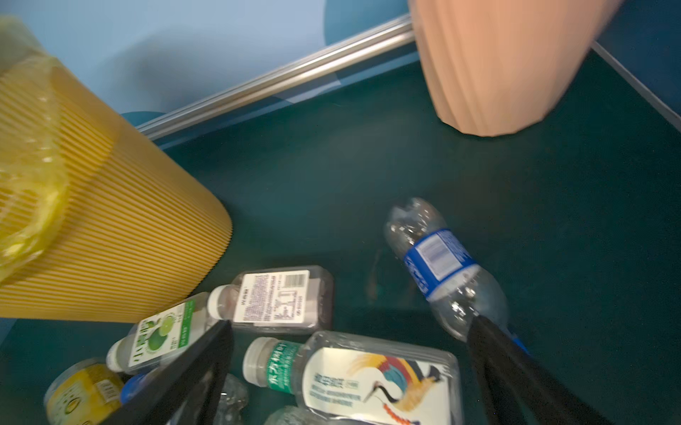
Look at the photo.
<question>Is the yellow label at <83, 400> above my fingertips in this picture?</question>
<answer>no</answer>
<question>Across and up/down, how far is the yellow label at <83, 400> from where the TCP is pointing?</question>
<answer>30.4 centimetres left; 24.3 centimetres down</answer>
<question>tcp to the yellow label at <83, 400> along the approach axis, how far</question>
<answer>9.1 centimetres</answer>
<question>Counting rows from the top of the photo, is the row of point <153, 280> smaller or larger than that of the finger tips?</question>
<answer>smaller</answer>
